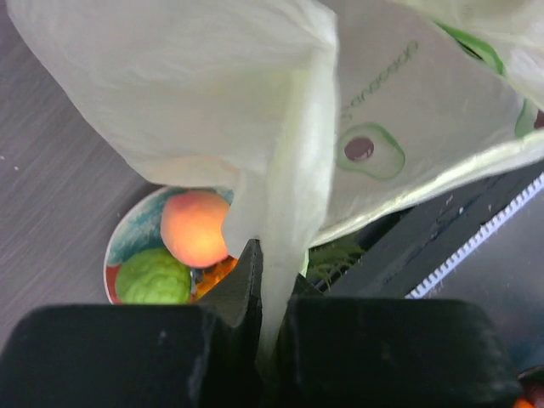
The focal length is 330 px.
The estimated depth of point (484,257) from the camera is 19.3 inches.
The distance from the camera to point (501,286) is 20.4 inches.
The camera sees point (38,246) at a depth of 13.7 inches.
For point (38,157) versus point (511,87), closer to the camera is point (511,87).
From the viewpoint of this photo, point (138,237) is 13.8 inches away.
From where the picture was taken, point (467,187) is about 17.5 inches away.
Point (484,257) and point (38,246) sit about 22.9 inches from each other.
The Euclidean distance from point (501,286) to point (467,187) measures 7.6 inches.
